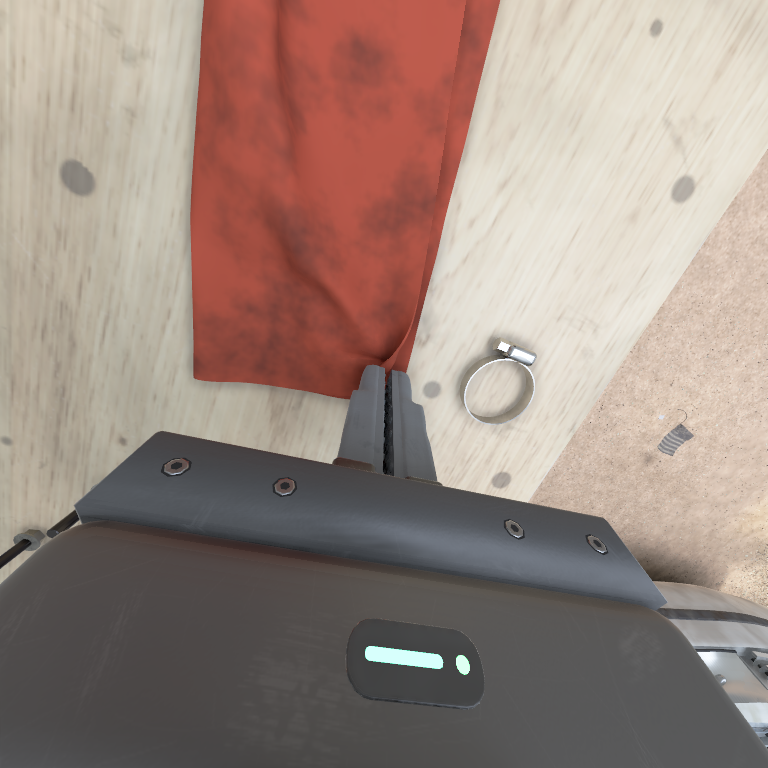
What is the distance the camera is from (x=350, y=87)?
0.394ft

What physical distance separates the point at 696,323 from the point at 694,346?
0.323 feet

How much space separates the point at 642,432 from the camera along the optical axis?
50.66 inches

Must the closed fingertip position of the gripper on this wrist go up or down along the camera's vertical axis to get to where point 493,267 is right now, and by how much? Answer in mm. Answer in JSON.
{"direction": "up", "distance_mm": 63}

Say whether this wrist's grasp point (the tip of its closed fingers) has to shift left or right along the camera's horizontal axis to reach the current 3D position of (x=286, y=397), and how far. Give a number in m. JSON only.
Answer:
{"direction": "left", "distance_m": 0.058}

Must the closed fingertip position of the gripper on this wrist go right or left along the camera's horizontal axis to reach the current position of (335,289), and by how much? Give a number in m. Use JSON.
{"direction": "left", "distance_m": 0.023}

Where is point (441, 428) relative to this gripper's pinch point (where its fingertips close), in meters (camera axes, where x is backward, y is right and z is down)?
(-0.028, 0.037, 0.029)

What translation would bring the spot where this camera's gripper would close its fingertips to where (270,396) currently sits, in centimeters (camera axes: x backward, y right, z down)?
(-1.3, -6.7, 0.7)

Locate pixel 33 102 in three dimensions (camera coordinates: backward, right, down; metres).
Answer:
(-0.116, -0.146, -0.117)

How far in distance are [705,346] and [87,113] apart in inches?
70.93

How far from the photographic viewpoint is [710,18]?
122 millimetres

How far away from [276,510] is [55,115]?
0.193m

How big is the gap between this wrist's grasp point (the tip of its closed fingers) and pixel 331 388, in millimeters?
31

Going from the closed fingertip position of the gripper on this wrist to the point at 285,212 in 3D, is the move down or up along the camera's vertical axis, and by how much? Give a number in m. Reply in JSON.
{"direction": "up", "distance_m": 0.071}

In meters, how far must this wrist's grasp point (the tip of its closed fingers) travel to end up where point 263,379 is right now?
0.068

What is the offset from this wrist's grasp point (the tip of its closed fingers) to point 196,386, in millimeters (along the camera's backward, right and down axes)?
(-8, -107, 1)

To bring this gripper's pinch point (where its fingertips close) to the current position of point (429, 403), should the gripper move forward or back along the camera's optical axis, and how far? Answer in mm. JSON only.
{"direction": "forward", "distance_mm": 21}

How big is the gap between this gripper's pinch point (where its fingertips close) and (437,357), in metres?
0.037

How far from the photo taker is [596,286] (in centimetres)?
15.7

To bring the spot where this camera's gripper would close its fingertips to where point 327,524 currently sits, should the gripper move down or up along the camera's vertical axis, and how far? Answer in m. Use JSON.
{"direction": "down", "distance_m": 0.026}
